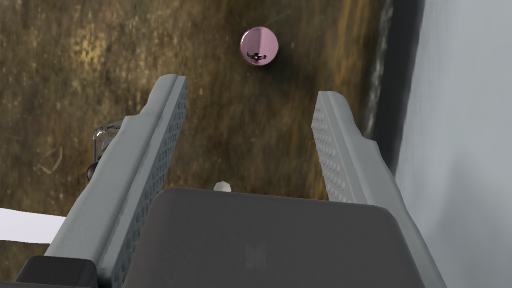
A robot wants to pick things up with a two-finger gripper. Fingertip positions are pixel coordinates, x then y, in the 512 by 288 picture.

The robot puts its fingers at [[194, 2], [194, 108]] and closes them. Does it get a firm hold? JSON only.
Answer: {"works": false, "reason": "misses"}

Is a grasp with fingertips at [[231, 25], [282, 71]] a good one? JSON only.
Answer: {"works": true}

